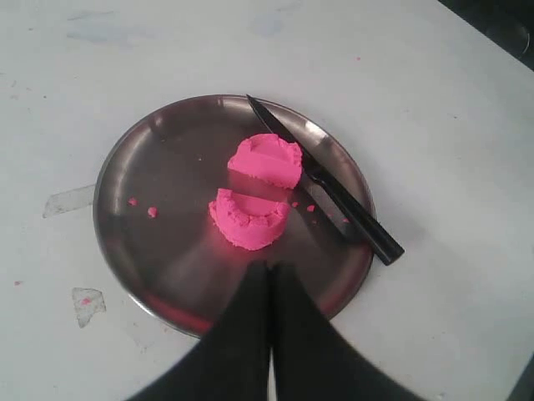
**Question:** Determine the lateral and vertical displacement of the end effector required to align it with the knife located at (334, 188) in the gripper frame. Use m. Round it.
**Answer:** Right by 0.06 meters and down by 0.07 meters

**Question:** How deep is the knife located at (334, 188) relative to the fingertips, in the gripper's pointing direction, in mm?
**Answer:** 272 millimeters

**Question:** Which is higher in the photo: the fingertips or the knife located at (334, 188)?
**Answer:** The knife located at (334, 188)

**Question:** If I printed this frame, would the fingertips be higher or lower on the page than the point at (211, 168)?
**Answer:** Lower

